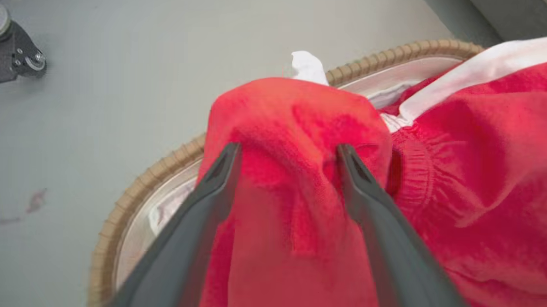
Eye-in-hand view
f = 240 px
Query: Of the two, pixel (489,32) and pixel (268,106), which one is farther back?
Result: pixel (489,32)
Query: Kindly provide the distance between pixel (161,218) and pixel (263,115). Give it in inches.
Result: 3.7in
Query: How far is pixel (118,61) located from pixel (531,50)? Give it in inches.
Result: 16.5in
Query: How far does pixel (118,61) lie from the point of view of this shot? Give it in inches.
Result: 12.5in
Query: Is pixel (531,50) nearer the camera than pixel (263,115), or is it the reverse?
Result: pixel (263,115)
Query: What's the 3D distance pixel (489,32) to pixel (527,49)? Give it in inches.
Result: 11.5in
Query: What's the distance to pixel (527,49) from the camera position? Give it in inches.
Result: 5.5in
